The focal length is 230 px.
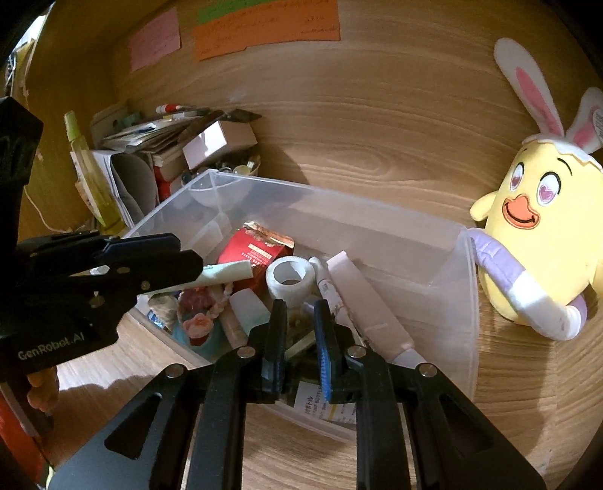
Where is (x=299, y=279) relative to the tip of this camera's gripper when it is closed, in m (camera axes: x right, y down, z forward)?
(0.000, -0.013, 0.065)

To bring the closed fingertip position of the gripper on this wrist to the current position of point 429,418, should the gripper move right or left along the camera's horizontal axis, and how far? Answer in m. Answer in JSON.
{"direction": "right", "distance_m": 0.036}

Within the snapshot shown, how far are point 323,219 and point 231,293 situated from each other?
0.102 meters

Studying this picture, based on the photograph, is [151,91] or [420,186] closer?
[420,186]

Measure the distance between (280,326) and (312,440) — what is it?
0.320 feet

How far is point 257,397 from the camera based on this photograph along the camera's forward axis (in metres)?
0.066

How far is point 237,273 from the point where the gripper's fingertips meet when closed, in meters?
0.072

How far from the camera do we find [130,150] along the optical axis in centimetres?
20.4

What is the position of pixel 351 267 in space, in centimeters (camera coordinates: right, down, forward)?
(4.7, 1.4, 19.8)

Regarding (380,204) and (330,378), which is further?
(380,204)

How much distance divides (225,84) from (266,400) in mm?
347

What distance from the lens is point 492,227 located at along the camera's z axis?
156 millimetres

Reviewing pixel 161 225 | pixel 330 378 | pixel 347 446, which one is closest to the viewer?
pixel 330 378

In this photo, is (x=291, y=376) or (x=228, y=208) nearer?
(x=291, y=376)

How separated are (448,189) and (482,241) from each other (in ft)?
0.391

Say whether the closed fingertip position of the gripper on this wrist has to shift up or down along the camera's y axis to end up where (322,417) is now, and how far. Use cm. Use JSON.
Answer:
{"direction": "down", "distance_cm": 5.1}

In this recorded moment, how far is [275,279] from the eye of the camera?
182 millimetres

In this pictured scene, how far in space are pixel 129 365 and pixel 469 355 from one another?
0.253 m

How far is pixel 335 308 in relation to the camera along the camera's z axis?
150 millimetres

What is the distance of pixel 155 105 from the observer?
12.00 inches

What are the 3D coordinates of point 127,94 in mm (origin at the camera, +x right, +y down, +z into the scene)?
(-349, -322, 300)

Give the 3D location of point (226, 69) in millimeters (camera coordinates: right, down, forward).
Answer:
(-95, -244, 234)

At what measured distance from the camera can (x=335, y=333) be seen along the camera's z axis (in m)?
0.091

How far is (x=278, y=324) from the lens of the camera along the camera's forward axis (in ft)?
0.319

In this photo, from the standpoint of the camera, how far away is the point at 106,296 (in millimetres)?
68

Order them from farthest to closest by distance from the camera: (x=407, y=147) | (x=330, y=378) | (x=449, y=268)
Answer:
(x=407, y=147) → (x=449, y=268) → (x=330, y=378)

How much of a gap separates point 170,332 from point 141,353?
0.046 meters
